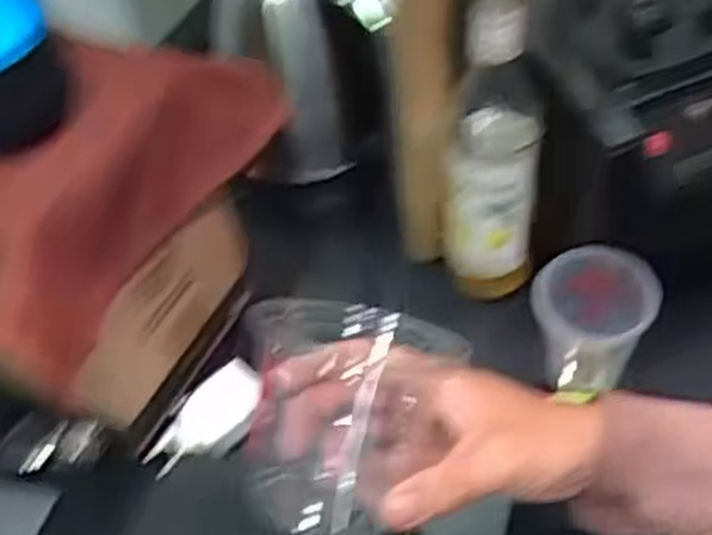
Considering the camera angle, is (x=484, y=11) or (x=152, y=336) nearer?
(x=484, y=11)

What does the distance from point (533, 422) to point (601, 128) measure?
11.46 inches

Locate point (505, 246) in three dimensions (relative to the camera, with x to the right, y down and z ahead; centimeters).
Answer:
(12.2, -1.7, 73.8)

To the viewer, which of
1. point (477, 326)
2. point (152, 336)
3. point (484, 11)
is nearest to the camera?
point (484, 11)

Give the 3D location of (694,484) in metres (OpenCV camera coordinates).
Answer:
(0.171, 0.110, 0.443)

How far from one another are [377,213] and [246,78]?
8.35 inches

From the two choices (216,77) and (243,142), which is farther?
(243,142)

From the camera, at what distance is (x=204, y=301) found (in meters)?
0.74

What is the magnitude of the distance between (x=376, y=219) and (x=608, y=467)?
0.44m

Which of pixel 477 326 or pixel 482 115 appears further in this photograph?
pixel 477 326

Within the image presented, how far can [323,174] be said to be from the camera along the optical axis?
33.57 inches

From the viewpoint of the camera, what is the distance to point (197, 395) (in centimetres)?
71.9

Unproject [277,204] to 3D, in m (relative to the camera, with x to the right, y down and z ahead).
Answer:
(-0.071, -0.057, 0.849)

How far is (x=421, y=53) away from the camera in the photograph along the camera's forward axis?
0.63m

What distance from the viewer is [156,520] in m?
0.69

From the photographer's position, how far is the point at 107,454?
0.68 meters

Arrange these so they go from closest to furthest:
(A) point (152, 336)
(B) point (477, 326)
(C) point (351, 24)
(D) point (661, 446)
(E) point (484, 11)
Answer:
(D) point (661, 446) → (E) point (484, 11) → (C) point (351, 24) → (A) point (152, 336) → (B) point (477, 326)

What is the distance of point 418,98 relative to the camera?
0.69 m

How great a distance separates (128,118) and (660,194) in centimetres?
40.4

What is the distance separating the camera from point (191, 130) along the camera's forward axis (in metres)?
0.69

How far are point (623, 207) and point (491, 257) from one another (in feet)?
0.38

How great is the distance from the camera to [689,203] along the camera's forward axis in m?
0.73

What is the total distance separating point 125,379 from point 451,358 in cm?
34.6
